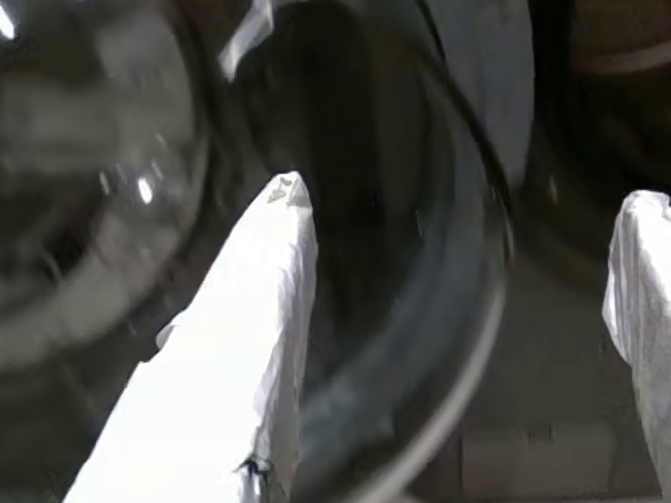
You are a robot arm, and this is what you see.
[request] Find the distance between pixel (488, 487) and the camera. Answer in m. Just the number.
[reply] 0.949
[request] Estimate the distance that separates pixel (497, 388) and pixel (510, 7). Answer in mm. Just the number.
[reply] 412
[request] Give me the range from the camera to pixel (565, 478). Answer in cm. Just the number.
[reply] 93.4
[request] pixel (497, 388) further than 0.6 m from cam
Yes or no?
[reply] Yes
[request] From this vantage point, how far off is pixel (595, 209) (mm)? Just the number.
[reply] 737
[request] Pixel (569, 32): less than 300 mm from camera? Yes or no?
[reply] No
